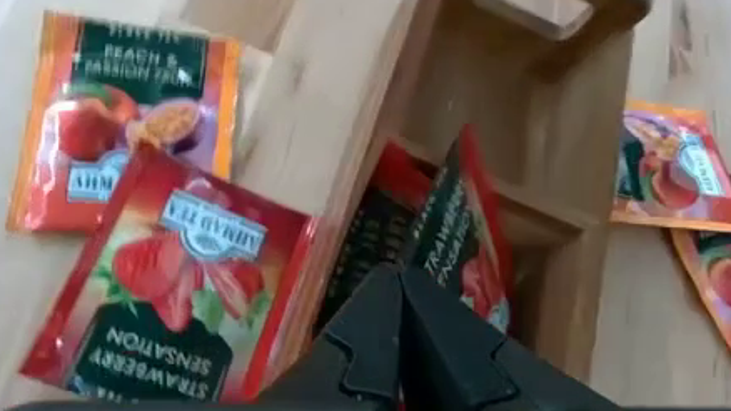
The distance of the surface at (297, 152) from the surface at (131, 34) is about 71 millimeters.
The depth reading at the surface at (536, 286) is 172 millimeters.
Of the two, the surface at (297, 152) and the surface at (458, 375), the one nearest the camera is the surface at (458, 375).
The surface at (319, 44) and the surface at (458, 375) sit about 172 millimeters from each other.
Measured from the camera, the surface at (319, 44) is 213 millimeters away.
